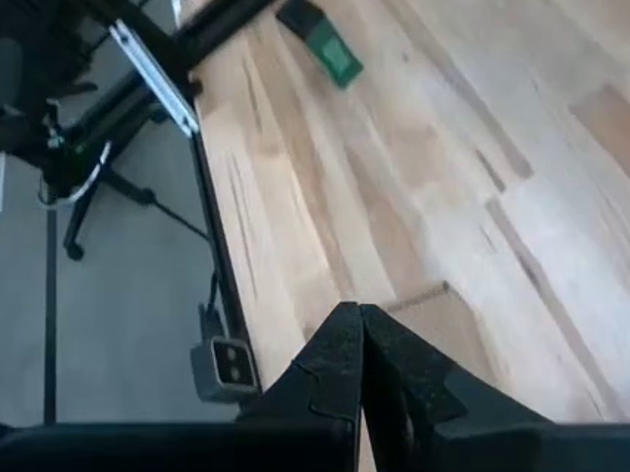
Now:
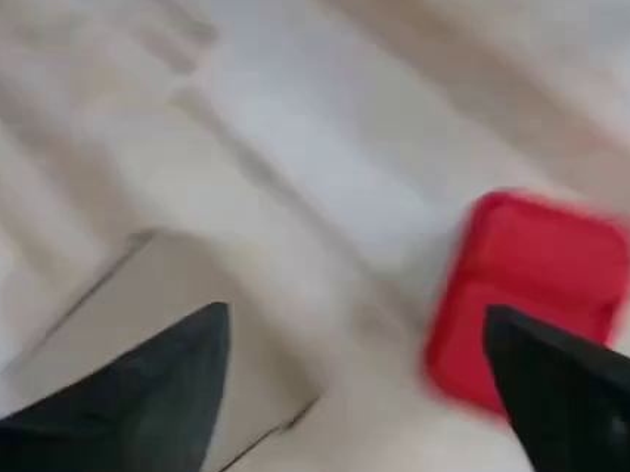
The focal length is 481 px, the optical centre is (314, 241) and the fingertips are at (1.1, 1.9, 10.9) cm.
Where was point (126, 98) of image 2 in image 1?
[449, 192]
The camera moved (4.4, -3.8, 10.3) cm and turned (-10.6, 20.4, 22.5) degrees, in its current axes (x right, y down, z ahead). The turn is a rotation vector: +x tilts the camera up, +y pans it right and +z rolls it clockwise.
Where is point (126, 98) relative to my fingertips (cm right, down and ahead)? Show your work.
Same point in image 1: (449, 192)
Lens distortion: small
With the camera's turn undone = (449, 192) rotated by (10.6, -20.4, -22.5) degrees = (233, 87)
Disparity in x = 233 − 126 = 107 px
Pixels from centre = 233 − 314 = -81 px
Depth = (focal length × move right − pixels from centre × move ahead) / disparity = (481 × 4.4 − (-81) × 10.3) / 107 = (2116.4 − (-834.3)) / 107 = 2950.7 / 107 = 27.6 cm
Right of the camera = (x − centre x) × depth / focal length = (126 − 314) × 27.6 / 481 = -10.8 cm
Down from the camera = (y − centre y) × depth / focal length = (98 − 241) × 27.6 / 481 = -8.2 cm
Offset = (right, down, depth) − fingertips = (-10.8, -8.2, 27.6) − (1.1, 1.9, 10.9) = (-11.9, -10.1, 16.7) cm
Between the fingers? no
